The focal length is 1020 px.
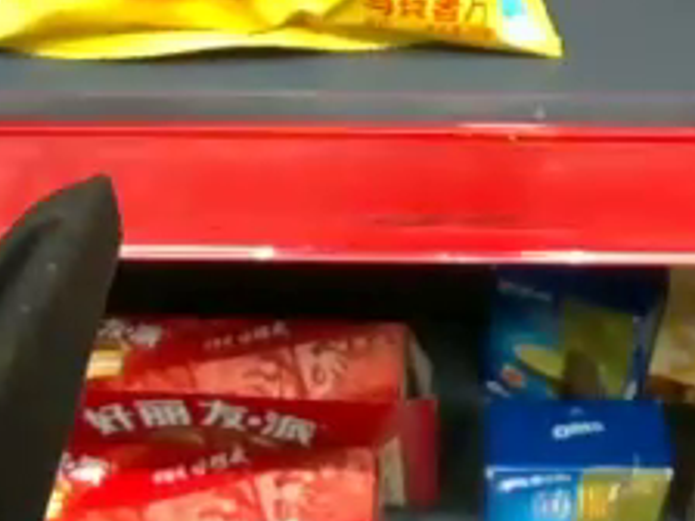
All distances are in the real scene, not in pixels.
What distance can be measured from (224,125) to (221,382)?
29.8 cm

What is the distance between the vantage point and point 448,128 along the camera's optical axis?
0.283 meters

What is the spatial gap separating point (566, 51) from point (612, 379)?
0.349 meters

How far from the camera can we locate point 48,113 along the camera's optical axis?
296 millimetres

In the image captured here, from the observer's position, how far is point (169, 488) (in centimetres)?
57.7

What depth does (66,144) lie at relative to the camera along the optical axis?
0.971 ft

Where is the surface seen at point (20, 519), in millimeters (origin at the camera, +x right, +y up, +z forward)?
(-29, -23, 94)

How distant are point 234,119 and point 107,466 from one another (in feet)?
1.139

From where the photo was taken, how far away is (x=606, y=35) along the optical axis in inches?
11.84

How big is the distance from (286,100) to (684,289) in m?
0.344

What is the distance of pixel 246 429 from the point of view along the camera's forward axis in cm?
57.4

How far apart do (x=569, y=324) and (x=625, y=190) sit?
1.028ft

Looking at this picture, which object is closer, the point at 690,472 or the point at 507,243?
the point at 507,243

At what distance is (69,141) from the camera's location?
0.296 meters

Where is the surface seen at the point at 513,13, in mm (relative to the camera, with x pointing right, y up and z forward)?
(47, 70, 281)

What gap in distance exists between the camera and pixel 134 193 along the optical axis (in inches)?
11.78

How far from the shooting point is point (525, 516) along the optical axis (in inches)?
21.36

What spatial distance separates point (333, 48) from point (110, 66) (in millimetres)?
66

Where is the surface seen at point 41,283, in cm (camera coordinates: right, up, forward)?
(-2.9, -0.2, 10.1)
